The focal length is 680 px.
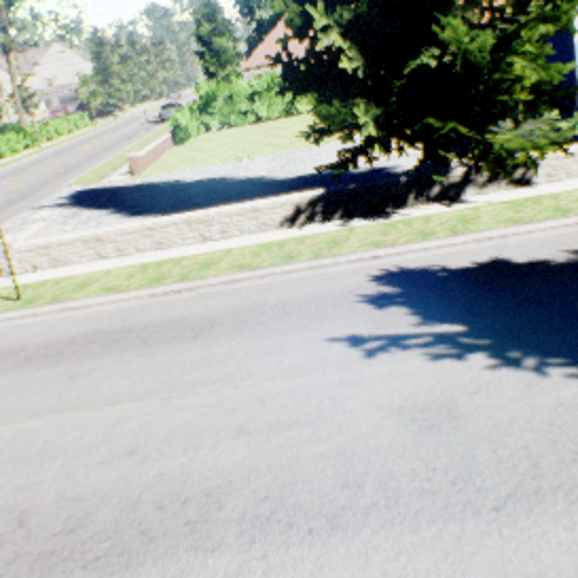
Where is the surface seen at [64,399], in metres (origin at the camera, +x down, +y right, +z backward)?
(1.47, -3.08, -9.32)

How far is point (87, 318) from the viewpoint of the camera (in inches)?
488

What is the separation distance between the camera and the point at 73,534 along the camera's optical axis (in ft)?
21.4

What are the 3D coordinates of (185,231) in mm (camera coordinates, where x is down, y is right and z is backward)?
(-1384, -2441, -15669)

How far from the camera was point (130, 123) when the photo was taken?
229ft

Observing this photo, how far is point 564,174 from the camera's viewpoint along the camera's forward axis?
50.5ft

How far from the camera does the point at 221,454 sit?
291 inches

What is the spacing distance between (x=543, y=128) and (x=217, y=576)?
1220 cm

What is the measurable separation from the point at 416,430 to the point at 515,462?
1074 millimetres

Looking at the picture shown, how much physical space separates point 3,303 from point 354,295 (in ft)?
24.5

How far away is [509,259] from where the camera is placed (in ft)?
37.8

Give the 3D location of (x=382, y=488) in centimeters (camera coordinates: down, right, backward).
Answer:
(179, 84, -643)

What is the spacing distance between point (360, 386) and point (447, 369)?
106cm

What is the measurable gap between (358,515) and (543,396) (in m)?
2.57

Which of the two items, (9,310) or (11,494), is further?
(9,310)

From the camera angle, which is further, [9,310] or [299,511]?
[9,310]

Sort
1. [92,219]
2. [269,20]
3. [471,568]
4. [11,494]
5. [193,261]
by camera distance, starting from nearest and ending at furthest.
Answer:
[471,568]
[11,494]
[193,261]
[92,219]
[269,20]

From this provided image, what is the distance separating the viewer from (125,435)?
8.11m

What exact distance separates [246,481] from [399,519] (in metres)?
1.61

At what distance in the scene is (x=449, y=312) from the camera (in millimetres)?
9865

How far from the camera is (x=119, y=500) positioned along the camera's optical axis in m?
6.91

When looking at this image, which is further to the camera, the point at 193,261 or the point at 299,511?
the point at 193,261

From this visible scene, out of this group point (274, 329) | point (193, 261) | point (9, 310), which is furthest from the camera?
point (193, 261)
